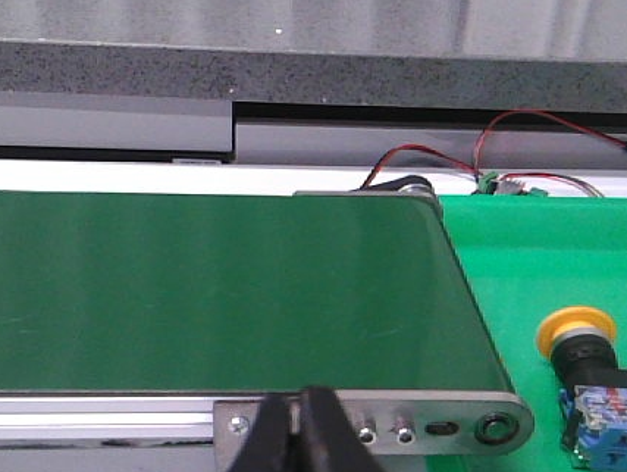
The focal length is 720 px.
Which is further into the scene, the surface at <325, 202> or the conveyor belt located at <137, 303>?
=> surface at <325, 202>
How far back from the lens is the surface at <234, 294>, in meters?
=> 0.306
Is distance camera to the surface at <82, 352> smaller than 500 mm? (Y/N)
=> Y
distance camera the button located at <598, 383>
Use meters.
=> 0.327
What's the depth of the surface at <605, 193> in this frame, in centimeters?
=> 55.6
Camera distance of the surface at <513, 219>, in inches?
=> 18.5
